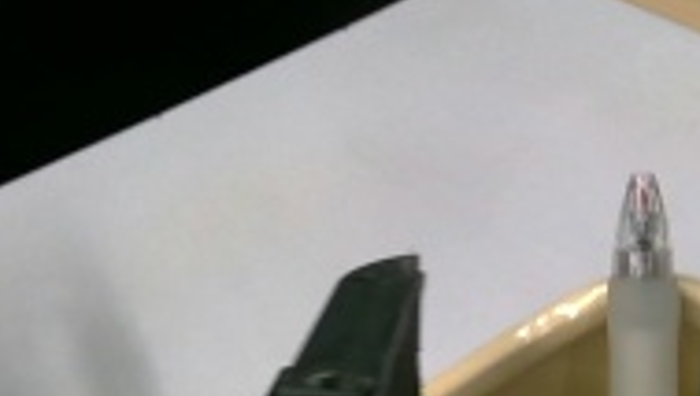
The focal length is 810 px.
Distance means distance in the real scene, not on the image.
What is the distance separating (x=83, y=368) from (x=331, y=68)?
0.23 metres

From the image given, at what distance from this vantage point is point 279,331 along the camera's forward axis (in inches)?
12.57

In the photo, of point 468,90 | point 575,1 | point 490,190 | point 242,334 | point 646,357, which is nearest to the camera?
point 646,357

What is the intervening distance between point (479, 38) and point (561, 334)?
14.03 inches

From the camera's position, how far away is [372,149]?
404 mm

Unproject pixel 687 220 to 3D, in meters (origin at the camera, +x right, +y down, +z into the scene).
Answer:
(0.128, 0.008, 0.291)

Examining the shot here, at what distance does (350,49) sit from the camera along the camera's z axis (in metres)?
0.50

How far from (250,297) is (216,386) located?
0.155ft

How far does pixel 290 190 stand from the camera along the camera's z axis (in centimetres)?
39.9

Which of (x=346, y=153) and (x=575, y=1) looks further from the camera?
(x=575, y=1)

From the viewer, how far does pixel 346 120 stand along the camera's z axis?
43.6 cm

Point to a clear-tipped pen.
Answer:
(642, 371)

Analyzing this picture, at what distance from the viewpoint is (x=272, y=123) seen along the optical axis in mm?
457

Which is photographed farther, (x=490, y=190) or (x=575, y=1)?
(x=575, y=1)

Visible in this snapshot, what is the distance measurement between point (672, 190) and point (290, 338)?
16.1 centimetres

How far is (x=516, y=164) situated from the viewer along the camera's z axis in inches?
14.01

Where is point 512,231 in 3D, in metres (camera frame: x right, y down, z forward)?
(0.066, 0.013, 0.320)

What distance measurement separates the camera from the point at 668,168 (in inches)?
12.58
